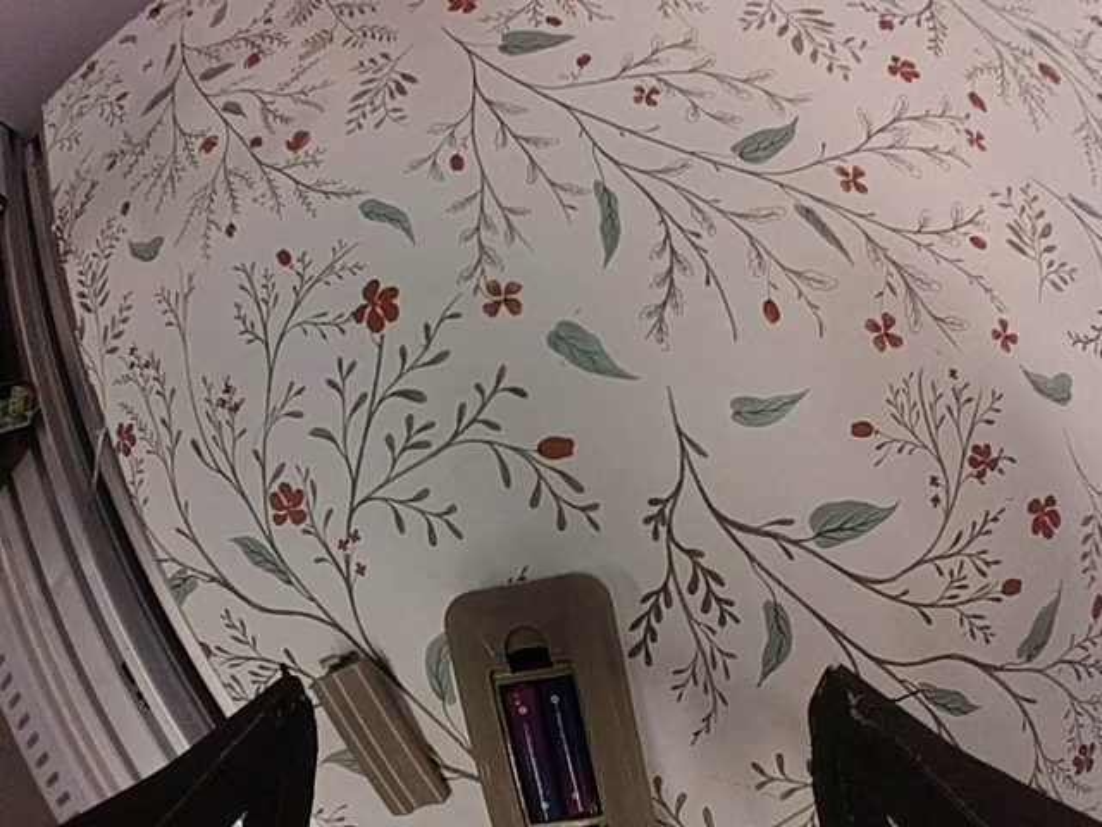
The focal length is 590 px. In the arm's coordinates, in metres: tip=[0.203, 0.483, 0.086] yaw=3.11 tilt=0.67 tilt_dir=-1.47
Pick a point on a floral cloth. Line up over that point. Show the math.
Floral cloth: pixel (694, 302)
Going straight down, the gripper lands at: (584, 649)
Gap right in the picture ≈ 0.039 m
Gap up in the picture ≈ 0.106 m
Picture right, in the arm's axes = (cos(yaw), sin(yaw)) = (cos(3.11), sin(3.11)) = (-1.000, 0.032)
Picture up, in the arm's axes = (-sin(yaw), cos(yaw)) = (-0.032, -1.000)
Move = gap right * picture right + gap up * picture up = 0.039 * (-1.000, 0.032) + 0.106 * (-0.032, -1.000) = (-0.042, -0.105) m
Target = tip + move = (0.203, 0.483) + (-0.042, -0.105) = (0.161, 0.378) m
Length of the move = sqrt((-0.042)^2 + (-0.105)^2) = 0.113 m
Lined up before the move (within 0.02 m)? 0.113 >= 0.02, so no
